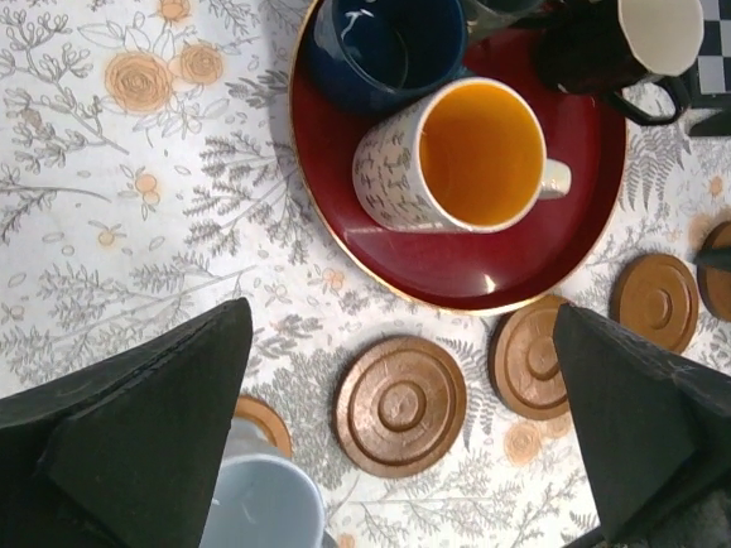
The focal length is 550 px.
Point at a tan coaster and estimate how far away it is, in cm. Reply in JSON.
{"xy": [403, 397], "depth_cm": 42.2}
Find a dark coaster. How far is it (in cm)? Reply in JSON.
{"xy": [655, 296], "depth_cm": 52.8}
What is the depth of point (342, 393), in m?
0.397
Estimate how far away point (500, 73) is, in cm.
45.4
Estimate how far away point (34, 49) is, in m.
0.325
